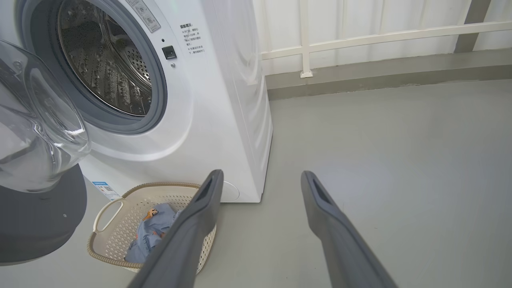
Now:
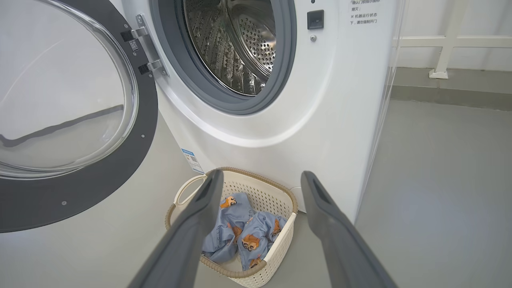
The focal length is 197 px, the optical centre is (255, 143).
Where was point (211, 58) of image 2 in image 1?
[104, 89]
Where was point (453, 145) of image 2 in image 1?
[321, 123]
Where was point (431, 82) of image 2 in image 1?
[302, 81]
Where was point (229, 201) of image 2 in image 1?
[151, 212]
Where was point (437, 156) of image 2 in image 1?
[312, 133]
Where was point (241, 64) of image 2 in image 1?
[138, 90]
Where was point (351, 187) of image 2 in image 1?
[241, 167]
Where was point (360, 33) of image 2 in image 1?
[197, 59]
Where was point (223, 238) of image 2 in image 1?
[151, 245]
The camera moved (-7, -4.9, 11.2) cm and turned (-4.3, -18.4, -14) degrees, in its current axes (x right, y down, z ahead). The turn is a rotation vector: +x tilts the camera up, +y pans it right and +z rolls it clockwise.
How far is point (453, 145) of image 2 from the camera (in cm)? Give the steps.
Same point in image 1: (321, 123)
Lens distortion: too large to triangulate
Depth ≈ 61.3 cm
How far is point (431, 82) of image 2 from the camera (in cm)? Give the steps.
Same point in image 1: (302, 81)
Lens distortion: too large to triangulate
Depth ≈ 79.1 cm
